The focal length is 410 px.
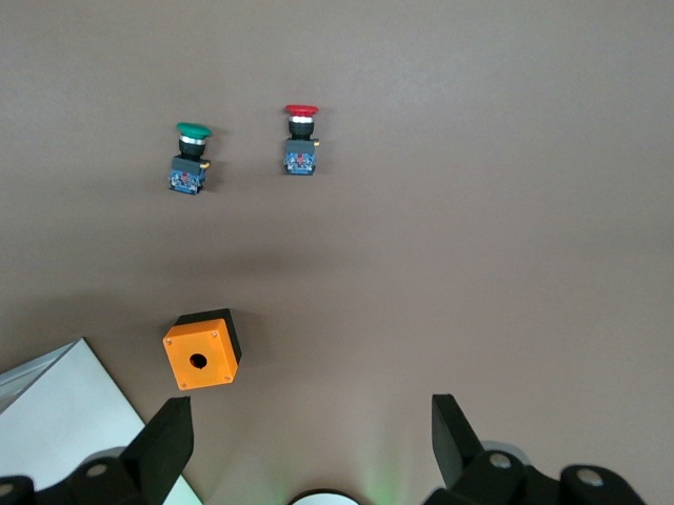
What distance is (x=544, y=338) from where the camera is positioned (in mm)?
595

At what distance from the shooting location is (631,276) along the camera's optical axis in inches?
22.29

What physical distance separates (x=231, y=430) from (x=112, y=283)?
0.29 meters

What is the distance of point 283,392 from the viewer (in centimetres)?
61.3

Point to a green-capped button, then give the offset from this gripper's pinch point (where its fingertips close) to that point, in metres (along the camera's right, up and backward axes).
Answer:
[191, 158], offset (-0.164, 0.173, -0.316)

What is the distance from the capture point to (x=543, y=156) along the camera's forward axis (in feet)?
1.67

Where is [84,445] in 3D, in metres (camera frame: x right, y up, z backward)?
(-0.313, -0.235, -0.496)

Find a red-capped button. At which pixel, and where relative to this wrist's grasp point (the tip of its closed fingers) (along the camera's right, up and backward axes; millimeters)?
(300, 136), offset (-34, 197, -311)

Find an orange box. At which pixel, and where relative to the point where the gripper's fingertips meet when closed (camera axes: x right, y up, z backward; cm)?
(202, 348), offset (-16.2, -6.0, -35.0)

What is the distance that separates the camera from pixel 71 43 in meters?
0.45

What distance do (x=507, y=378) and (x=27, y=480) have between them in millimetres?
627

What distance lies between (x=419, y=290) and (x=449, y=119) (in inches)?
8.95

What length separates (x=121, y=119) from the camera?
0.48m

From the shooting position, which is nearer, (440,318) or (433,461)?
(440,318)

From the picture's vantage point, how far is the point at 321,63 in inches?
18.44

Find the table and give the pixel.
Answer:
[312,416]

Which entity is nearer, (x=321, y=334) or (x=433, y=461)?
(x=321, y=334)

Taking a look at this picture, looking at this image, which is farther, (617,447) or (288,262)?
(617,447)

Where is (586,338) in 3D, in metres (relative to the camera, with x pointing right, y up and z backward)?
(0.364, -0.124, -0.597)

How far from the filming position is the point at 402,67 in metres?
0.47

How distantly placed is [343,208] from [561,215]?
288 mm
